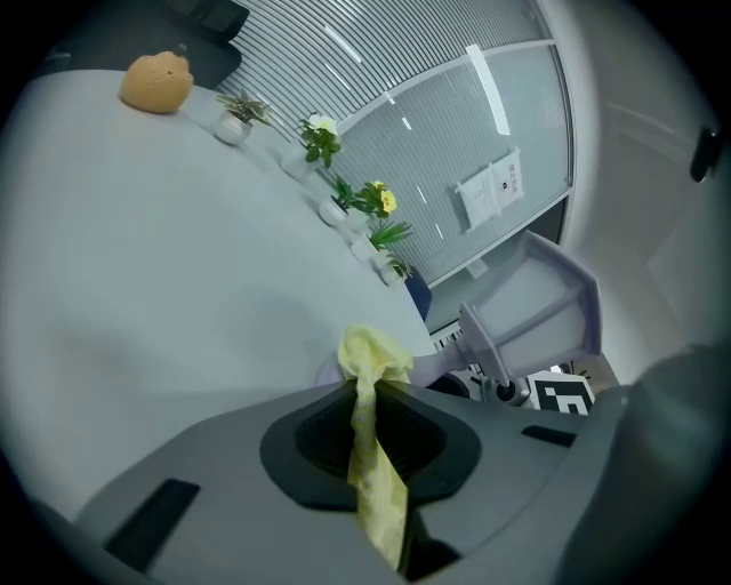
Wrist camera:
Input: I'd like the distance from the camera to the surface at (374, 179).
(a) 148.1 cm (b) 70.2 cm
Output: b
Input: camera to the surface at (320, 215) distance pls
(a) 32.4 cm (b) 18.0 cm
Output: a
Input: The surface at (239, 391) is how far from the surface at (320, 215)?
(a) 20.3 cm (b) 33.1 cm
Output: b
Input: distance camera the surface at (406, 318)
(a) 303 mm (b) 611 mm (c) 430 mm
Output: c
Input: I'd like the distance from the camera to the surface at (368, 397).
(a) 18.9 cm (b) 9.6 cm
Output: b
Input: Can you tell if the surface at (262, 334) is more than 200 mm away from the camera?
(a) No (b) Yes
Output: a
